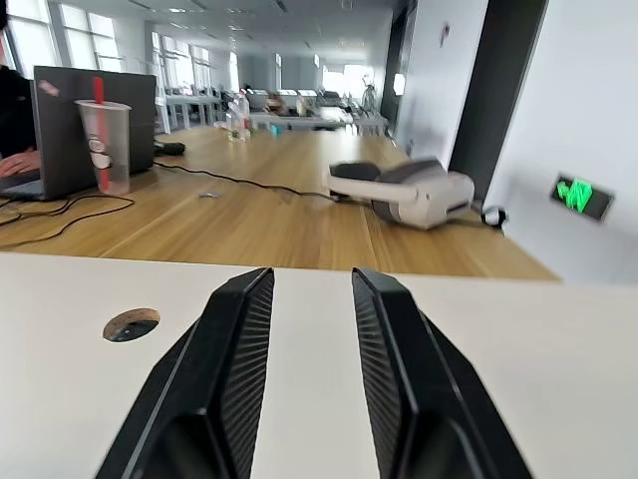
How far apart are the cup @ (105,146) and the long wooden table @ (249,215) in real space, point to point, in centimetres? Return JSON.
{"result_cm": 30.8}
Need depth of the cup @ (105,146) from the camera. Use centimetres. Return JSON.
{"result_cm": 59.2}
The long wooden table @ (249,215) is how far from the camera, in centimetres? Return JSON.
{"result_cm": 61.2}
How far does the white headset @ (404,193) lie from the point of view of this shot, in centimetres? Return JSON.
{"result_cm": 54.7}
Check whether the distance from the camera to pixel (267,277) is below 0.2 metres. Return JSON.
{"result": true}
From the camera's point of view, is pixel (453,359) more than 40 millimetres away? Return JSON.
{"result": true}
